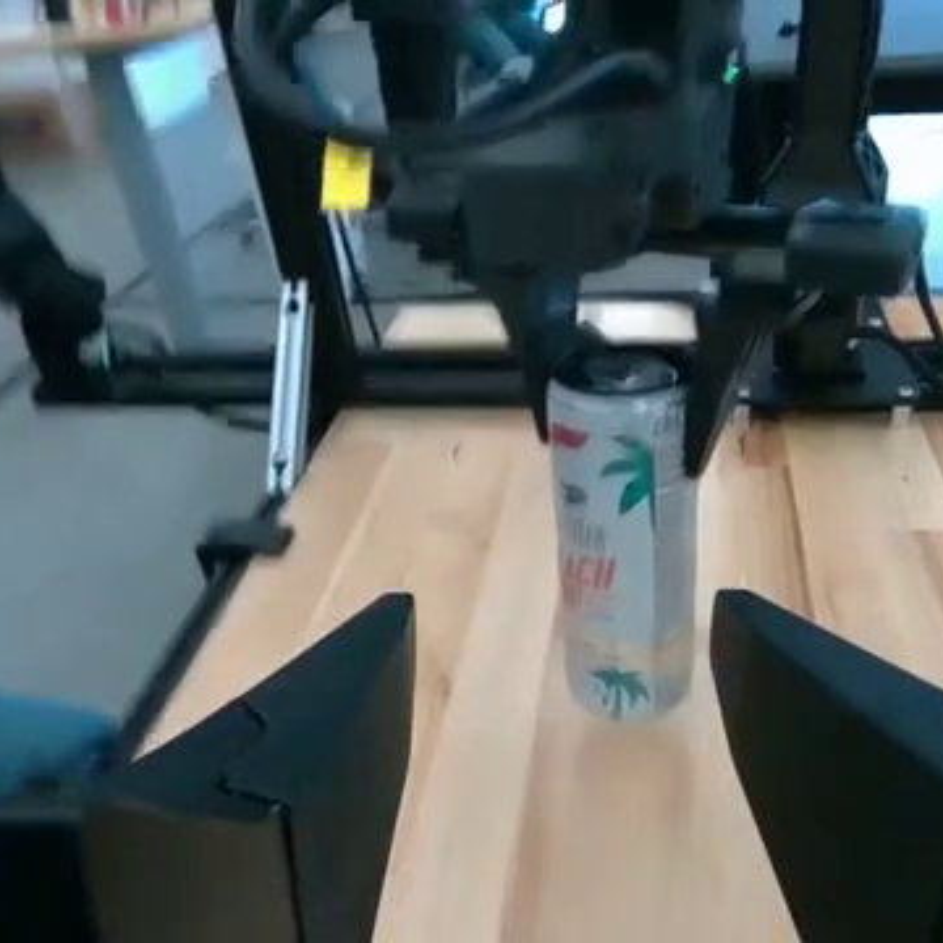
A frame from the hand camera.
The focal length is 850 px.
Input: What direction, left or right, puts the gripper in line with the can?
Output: right
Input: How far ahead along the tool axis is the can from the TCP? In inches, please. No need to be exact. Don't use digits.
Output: eight inches
